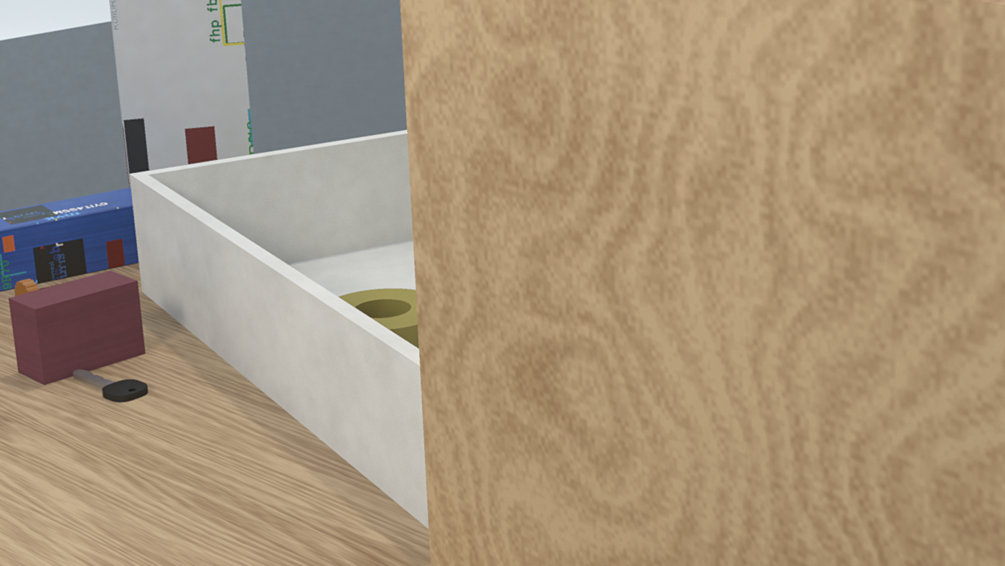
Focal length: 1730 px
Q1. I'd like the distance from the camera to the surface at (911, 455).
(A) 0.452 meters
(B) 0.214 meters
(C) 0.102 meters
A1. A

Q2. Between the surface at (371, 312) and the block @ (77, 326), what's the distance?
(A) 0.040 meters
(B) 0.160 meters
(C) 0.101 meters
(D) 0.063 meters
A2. B

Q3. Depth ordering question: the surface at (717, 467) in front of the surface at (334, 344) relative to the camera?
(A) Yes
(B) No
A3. A

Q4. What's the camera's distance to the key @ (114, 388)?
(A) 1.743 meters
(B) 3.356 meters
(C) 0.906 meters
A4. C

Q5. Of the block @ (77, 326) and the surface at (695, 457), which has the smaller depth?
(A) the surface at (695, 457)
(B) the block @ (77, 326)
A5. A

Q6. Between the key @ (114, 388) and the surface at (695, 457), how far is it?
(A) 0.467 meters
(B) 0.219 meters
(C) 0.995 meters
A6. A

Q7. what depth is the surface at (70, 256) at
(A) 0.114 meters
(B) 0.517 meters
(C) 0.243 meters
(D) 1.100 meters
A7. D

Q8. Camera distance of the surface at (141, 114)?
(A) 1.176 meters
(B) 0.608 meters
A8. A

